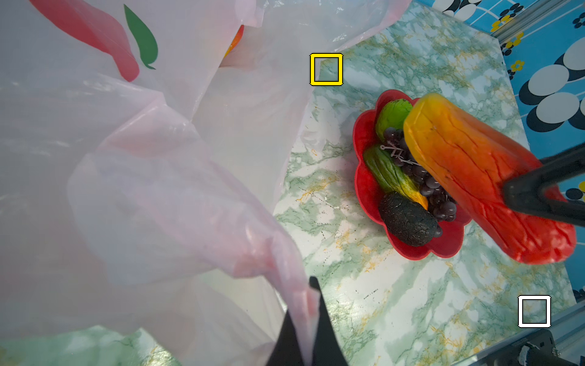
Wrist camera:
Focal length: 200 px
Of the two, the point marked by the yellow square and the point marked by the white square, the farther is the point marked by the white square.
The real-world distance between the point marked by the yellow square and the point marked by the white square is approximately 629 millimetres.
